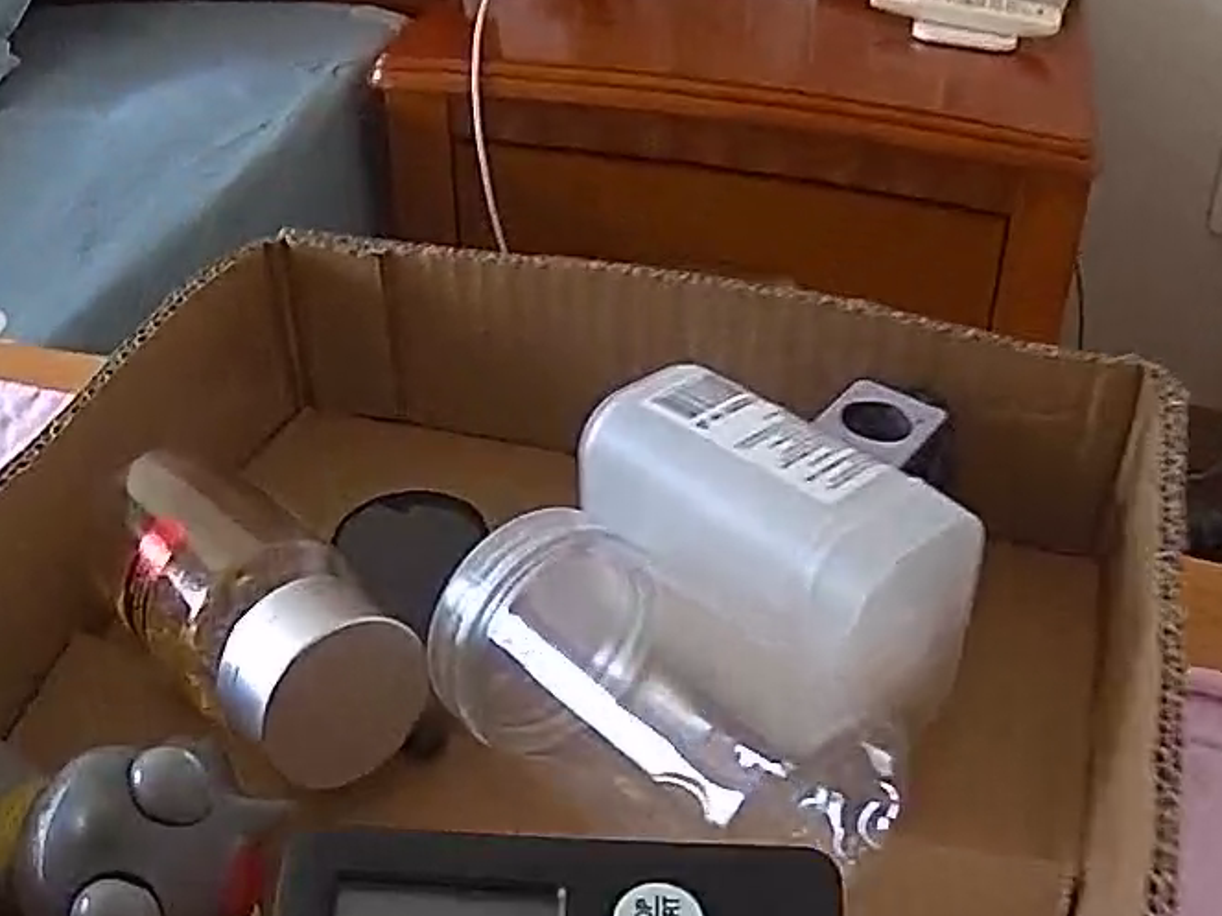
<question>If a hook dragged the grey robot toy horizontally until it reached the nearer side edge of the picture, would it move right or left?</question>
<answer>left</answer>
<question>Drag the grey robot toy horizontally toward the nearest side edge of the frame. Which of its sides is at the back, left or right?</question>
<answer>right</answer>
